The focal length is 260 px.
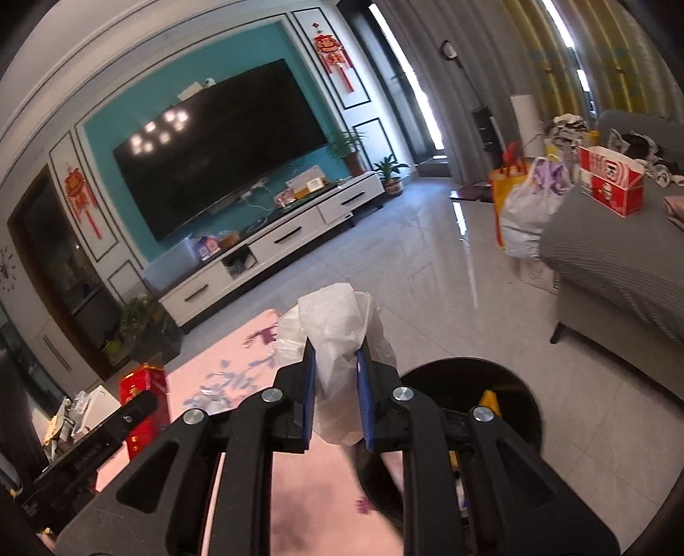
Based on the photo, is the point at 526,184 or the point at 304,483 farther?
the point at 526,184

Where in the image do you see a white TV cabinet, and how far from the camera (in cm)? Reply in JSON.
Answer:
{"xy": [274, 248], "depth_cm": 193.0}

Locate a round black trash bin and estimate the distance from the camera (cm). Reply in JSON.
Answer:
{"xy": [492, 385], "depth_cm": 28.7}

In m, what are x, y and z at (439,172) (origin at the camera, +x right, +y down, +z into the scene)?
(0.988, -1.055, 2.337)

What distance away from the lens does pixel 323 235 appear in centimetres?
210.7

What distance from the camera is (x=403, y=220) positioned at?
183.8 centimetres

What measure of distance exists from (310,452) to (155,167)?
2.20 m

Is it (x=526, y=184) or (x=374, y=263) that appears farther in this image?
(x=374, y=263)

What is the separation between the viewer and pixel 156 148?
152.0 centimetres

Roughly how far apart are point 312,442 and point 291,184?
2.08 m

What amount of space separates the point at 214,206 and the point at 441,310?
1.83 m

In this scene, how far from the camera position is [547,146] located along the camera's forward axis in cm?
72.9

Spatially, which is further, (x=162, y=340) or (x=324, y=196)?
(x=324, y=196)

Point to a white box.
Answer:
[96,409]

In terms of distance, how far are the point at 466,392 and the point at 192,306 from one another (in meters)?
1.96

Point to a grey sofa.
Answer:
(620, 265)

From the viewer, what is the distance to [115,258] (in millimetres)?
1645

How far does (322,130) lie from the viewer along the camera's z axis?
203.4 cm

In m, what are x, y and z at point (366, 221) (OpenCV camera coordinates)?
(0.217, -0.468, 2.120)

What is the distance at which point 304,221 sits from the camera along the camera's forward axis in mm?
1965

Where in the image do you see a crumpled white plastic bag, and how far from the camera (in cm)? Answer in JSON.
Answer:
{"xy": [338, 342], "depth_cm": 10.4}

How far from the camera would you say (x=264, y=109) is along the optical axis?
1785 mm
